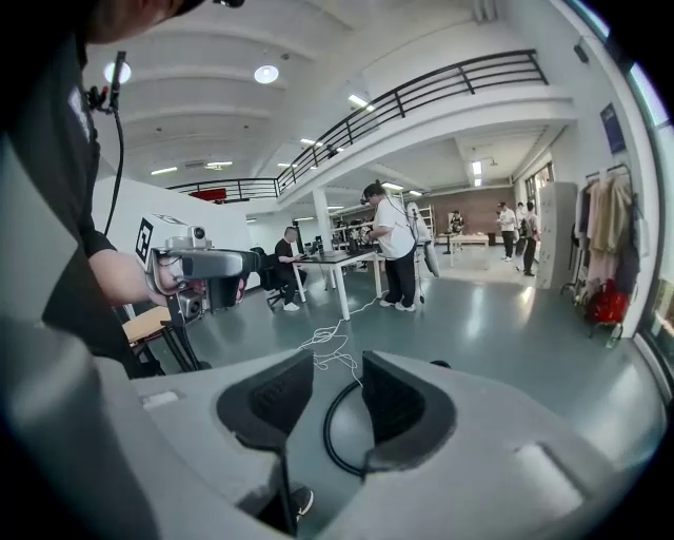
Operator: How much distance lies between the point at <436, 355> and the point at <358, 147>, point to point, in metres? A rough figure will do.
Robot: 3.3 m
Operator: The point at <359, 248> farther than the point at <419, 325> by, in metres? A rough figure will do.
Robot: 0.7 m
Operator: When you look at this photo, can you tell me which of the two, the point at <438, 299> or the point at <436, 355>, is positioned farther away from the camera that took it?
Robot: the point at <438, 299>
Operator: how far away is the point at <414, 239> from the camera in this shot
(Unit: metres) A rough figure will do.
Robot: 1.5 m
